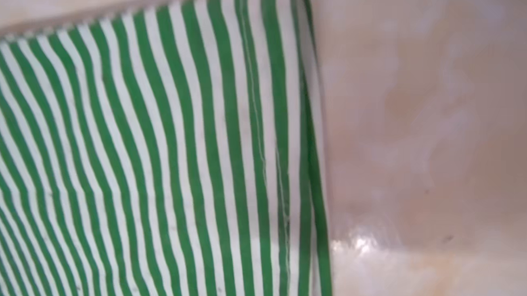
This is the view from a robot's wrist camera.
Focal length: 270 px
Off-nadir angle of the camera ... 17 deg
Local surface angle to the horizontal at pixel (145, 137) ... 1 deg
